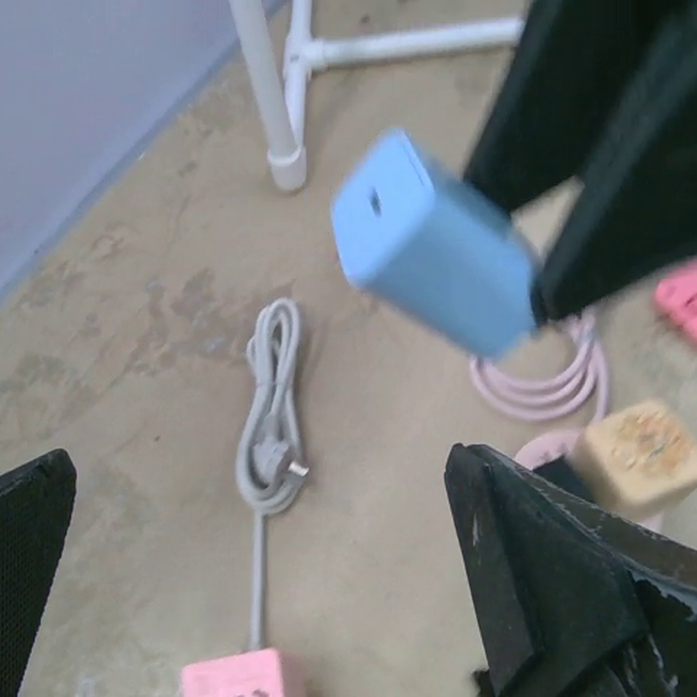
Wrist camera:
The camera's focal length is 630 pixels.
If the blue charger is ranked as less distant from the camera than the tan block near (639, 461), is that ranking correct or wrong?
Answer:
correct
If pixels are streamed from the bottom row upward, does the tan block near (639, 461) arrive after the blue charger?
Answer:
no
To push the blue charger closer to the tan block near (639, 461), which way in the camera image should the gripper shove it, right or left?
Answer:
right
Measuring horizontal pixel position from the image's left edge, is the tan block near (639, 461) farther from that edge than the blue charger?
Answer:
yes
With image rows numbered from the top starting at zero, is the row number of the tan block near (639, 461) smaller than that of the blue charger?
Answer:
no
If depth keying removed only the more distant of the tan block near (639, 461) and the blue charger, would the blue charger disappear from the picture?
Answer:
no
